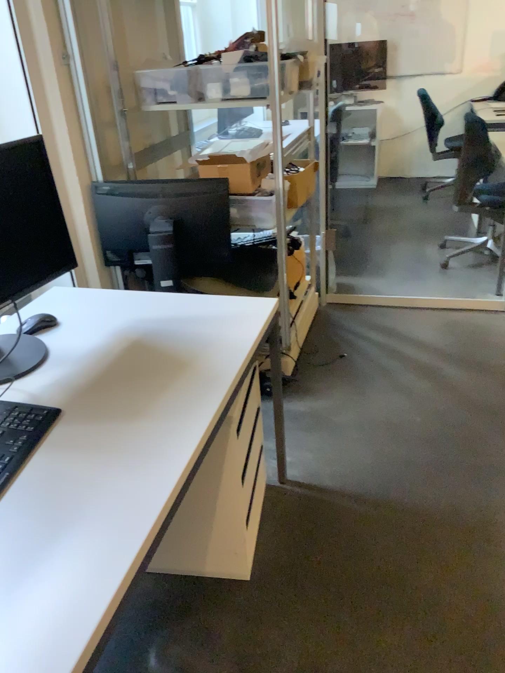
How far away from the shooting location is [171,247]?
2.36m

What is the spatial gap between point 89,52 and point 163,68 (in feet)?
1.36

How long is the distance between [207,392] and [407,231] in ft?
11.6

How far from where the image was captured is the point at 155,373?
54.2 inches

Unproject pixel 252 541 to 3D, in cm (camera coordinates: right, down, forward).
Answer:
(0, 68, 181)

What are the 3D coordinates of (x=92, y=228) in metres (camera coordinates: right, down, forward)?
(-0.67, -0.42, 2.36)

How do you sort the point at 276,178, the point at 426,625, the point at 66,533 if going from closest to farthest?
the point at 66,533 < the point at 426,625 < the point at 276,178

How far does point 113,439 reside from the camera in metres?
1.16

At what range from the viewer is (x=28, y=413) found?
1.24m

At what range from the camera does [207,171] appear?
2.36m

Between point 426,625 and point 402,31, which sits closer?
point 426,625

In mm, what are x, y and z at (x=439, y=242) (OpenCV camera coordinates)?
(1403, -652, 4195)

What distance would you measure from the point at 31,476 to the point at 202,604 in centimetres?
80

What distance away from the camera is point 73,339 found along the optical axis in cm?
157

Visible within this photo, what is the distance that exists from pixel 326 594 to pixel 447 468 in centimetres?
70

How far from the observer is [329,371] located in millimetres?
2719

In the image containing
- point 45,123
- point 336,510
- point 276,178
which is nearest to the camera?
point 336,510

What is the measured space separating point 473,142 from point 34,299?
277cm

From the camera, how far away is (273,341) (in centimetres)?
272

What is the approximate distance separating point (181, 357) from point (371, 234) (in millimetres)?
3269

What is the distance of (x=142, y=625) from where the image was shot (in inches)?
62.0

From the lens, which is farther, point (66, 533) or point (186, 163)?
point (186, 163)

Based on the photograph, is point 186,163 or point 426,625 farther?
point 186,163
